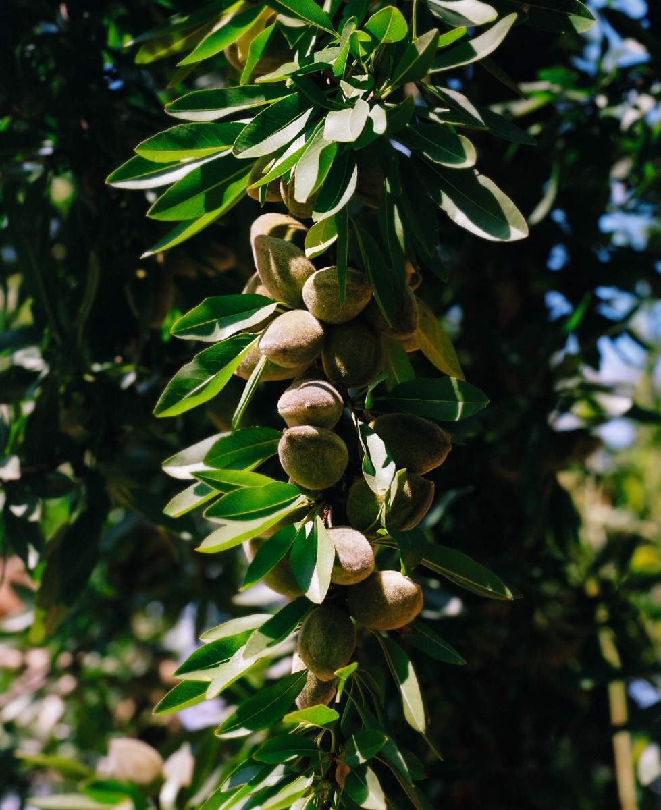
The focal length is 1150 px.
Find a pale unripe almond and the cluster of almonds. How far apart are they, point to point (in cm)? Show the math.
Pale unripe almond: at (413, 441), depth ≈ 53.9 cm
Cluster of almonds: at (325, 448), depth ≈ 52.6 cm
Gap across the image ≈ 4.1 cm
Depth gap = 53.9 - 52.6 = 1.3 cm
Distance = √(gap across the image² + depth gap²) = √(4.1² + 1.3²) = 4.3 cm
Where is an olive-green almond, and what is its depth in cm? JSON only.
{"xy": [385, 600], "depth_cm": 51.8}
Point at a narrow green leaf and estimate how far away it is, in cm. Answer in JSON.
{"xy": [223, 101], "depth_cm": 56.2}
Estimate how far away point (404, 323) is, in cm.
56.0
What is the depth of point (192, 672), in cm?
52.5
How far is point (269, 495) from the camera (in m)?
0.527
